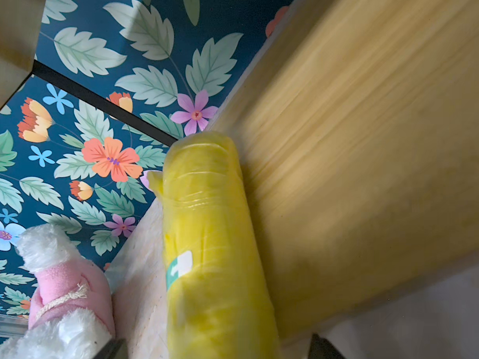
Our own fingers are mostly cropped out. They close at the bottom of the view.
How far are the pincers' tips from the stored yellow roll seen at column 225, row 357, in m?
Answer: 0.012 m
